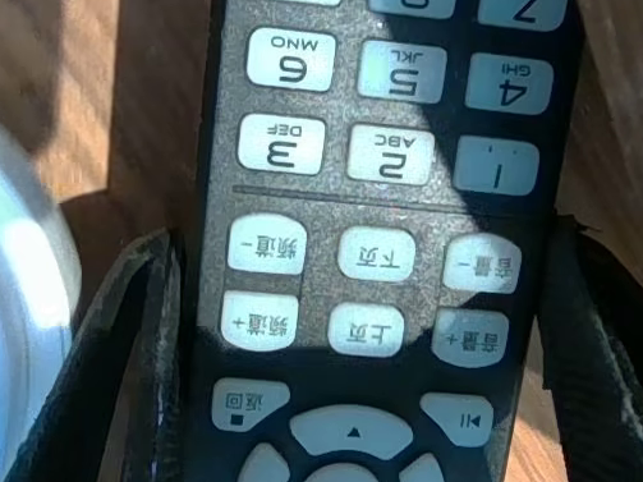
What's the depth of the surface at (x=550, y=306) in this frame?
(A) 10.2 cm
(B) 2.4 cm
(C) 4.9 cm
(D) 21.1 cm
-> A
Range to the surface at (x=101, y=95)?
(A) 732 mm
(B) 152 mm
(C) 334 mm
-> B
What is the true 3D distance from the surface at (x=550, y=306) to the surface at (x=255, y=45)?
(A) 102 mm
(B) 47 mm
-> B
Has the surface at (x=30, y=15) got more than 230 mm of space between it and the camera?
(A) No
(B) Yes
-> A
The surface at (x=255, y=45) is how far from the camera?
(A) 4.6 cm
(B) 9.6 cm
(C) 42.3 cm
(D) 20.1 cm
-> B
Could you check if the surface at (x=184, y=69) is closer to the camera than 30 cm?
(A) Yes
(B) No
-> A
